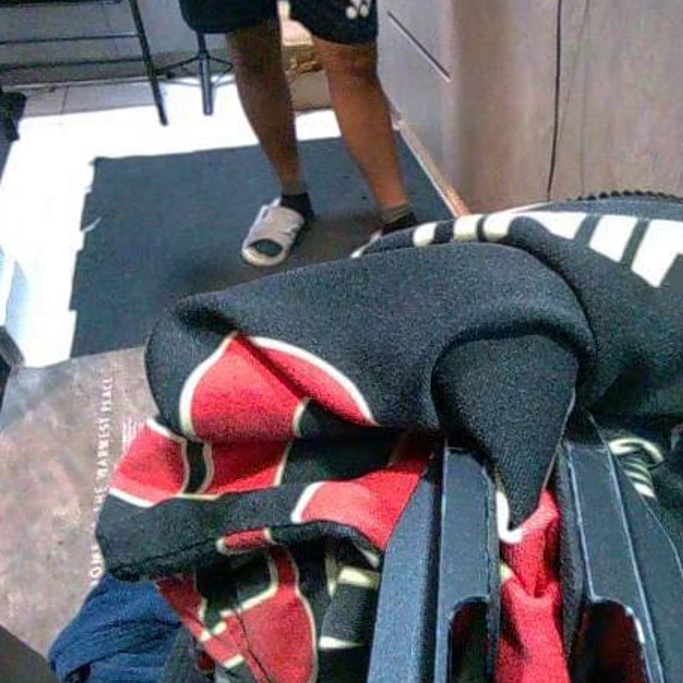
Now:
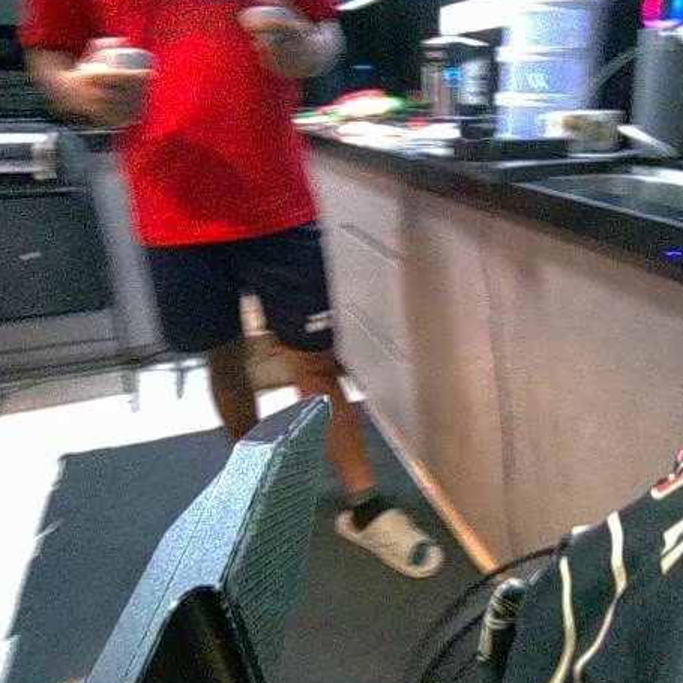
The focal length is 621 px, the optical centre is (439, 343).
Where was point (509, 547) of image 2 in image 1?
hidden
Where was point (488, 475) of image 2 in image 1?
[527, 193]
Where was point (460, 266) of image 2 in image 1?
out of view
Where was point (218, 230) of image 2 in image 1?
out of view
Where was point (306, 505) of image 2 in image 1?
on the gripper
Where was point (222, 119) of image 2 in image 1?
out of view
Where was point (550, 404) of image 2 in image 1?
[606, 105]
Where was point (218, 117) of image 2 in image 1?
out of view
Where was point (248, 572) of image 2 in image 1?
on the gripper
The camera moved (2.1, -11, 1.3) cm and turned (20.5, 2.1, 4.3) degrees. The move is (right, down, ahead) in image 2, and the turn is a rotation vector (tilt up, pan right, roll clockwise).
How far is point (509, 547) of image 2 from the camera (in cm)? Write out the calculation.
In image 1: hidden, so can't triangulate
Depth by eye ≈ 109.4 cm
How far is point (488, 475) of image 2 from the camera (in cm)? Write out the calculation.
In image 1: (527, 193)
Lens distortion: small
Corrected for the turn = (527, 193) rotated by (-20.5, -2.1, -4.3) degrees = (499, 413)
Parallax in y = 413 - 475 = -62 px
Pixels from centre = 413 - 343 = 70 px
Depth = (focal length × move down - pixels from centre × move ahead) / parallax = (621 × (-11) - 70 × 1.3) / (-62) = (-6831 - 91) / (-62) = -6922 / (-62) = 111.6 cm
